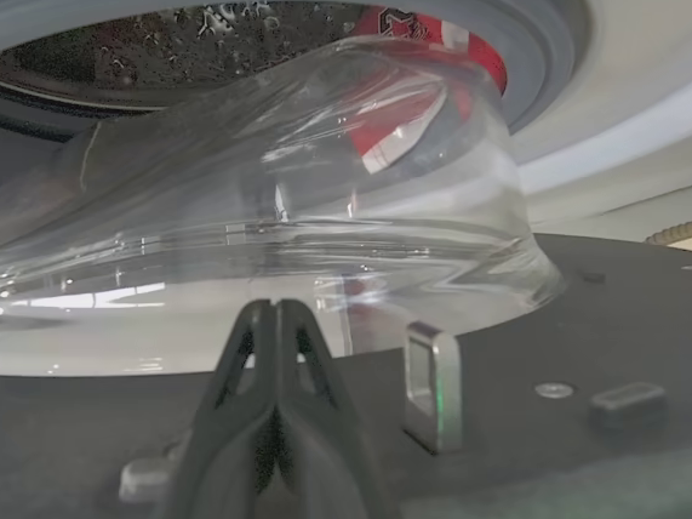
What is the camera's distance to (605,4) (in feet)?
0.692

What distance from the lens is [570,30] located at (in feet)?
0.733

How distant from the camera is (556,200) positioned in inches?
17.14

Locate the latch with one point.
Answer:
[432,386]

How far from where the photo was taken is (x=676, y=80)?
0.273m
